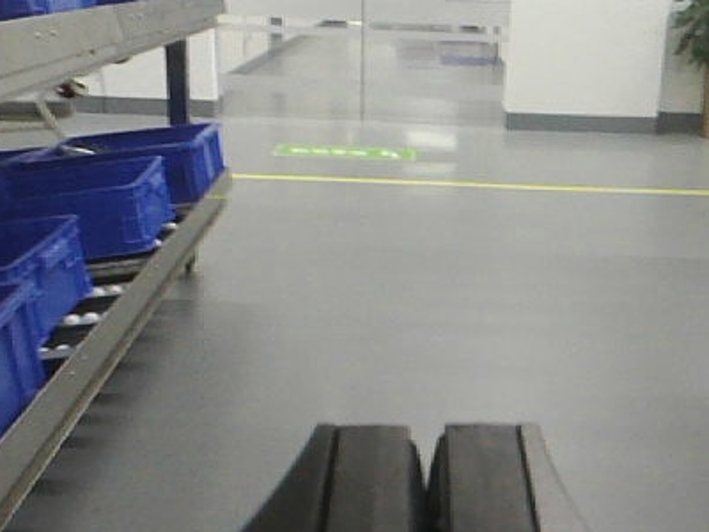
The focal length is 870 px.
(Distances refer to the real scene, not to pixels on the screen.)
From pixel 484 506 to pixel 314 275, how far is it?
2770 mm

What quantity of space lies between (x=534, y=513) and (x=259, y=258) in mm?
2960

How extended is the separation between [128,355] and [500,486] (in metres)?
2.289

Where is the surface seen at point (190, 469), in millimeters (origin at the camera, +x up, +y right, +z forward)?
(-410, -328, 1812)

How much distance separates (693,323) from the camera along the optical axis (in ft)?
8.222

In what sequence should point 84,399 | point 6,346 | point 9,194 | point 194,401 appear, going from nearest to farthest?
point 6,346, point 84,399, point 194,401, point 9,194

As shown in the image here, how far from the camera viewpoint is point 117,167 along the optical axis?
7.372 feet

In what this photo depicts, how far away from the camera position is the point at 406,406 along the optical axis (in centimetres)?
204.8

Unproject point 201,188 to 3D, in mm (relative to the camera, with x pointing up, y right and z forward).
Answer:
(214, -421, 2441)

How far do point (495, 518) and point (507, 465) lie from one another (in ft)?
0.033

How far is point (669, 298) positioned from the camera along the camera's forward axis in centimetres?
268.9

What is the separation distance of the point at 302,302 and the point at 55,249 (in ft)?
3.502

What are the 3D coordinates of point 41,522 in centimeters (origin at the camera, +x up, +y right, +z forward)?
(-46.5, -56.5, 165.5)

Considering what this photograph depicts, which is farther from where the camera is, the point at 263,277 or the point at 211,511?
the point at 263,277

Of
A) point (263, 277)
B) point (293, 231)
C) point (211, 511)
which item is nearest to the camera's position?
point (211, 511)

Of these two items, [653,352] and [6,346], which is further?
[653,352]

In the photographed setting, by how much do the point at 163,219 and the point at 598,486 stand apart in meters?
1.213

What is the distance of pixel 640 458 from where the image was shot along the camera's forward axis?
6.022ft

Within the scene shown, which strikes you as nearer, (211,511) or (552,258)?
(211,511)

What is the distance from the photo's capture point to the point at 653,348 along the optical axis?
2.346m

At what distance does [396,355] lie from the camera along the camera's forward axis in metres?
2.309

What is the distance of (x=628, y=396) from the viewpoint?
2.093m

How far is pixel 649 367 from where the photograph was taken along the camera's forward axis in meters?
2.240
